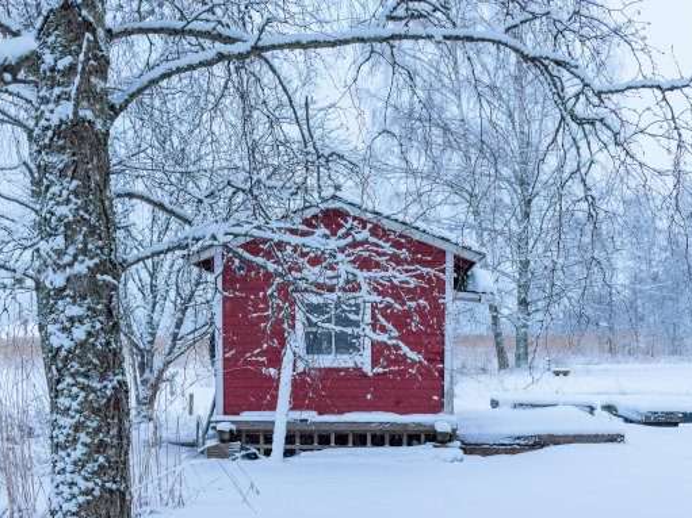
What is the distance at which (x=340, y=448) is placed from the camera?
29.0ft

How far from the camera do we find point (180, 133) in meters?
6.06

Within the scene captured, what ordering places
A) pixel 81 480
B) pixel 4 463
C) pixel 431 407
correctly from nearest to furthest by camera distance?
pixel 81 480 < pixel 4 463 < pixel 431 407

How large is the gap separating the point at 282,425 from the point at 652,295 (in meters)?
30.4

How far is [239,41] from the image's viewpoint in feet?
10.1

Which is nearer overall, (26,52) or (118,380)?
(26,52)

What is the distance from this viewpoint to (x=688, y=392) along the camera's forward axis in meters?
14.8

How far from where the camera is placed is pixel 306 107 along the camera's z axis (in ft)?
10.4

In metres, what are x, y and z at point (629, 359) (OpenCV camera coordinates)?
(11.56, 4.09, 23.84)

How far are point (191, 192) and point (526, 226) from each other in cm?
187

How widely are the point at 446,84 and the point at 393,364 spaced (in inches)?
235

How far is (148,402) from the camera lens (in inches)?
377

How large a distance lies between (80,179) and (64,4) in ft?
2.63

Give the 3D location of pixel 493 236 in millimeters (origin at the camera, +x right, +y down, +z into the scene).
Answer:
(924, -144, 3674)

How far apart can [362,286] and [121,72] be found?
349 cm

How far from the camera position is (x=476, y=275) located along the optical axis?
30.7 feet

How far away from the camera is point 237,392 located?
8.94 m

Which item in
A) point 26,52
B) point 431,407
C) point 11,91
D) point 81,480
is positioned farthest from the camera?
point 431,407

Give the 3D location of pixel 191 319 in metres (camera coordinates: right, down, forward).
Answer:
(-2.70, 1.07, 10.43)

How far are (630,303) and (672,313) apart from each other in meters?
37.8

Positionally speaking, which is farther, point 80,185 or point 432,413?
point 432,413

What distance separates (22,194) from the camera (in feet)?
25.2
